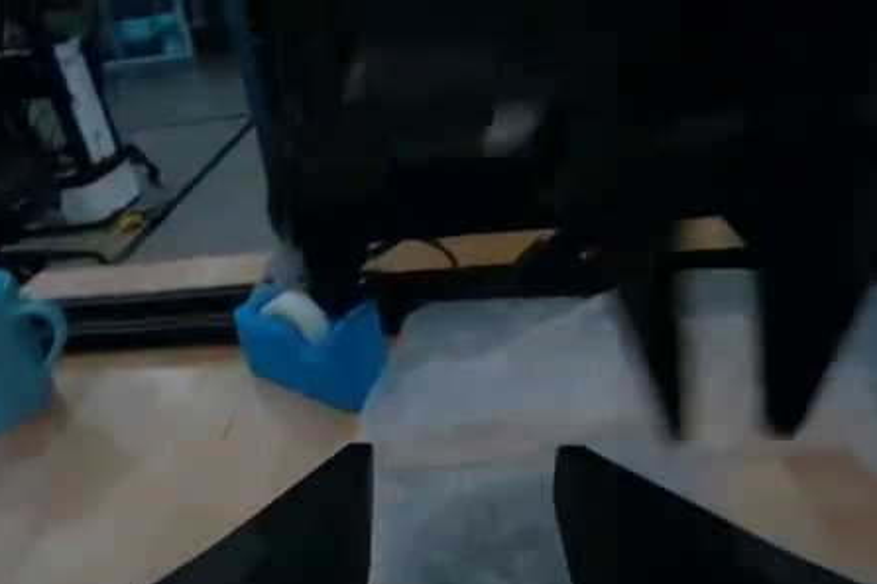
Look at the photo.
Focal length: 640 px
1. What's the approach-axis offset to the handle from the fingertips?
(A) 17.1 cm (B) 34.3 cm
B
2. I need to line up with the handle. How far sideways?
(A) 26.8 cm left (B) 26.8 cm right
A
